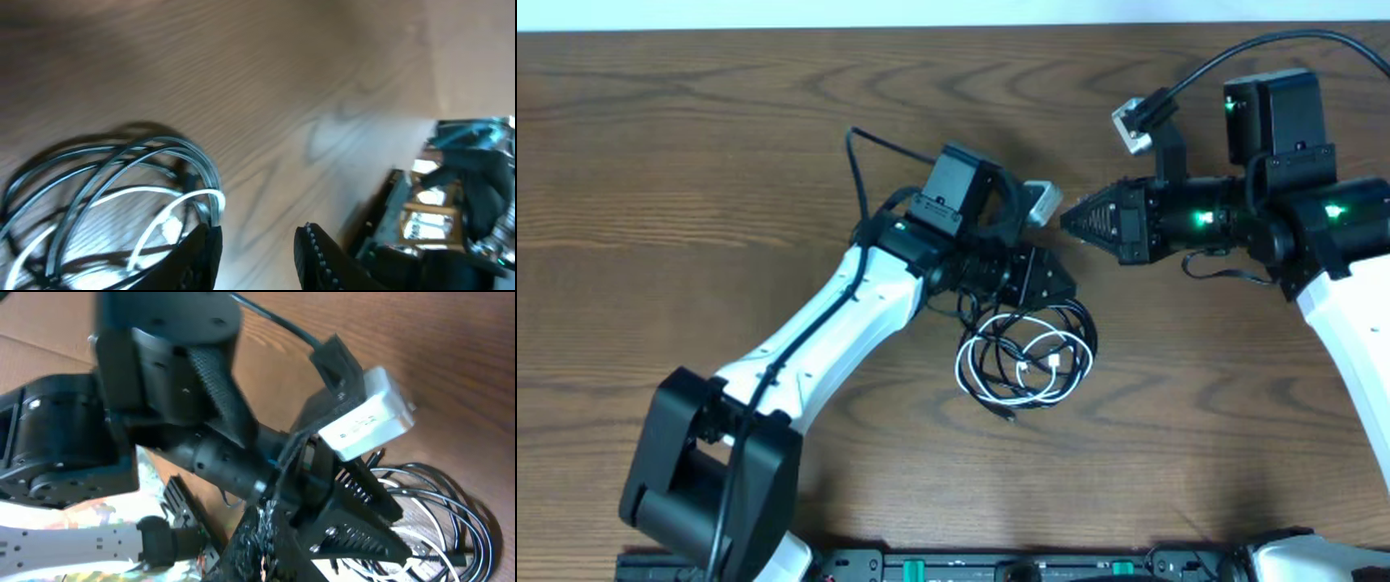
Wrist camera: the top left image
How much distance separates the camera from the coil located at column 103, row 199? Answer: 178 mm
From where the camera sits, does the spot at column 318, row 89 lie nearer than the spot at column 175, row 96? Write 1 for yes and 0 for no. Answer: 0
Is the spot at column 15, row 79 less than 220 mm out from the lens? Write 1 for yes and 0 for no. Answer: 1
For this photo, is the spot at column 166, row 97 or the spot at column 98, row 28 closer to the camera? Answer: the spot at column 98, row 28
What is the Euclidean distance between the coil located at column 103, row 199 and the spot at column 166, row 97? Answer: 87 mm
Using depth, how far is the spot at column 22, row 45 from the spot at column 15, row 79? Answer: 20 mm
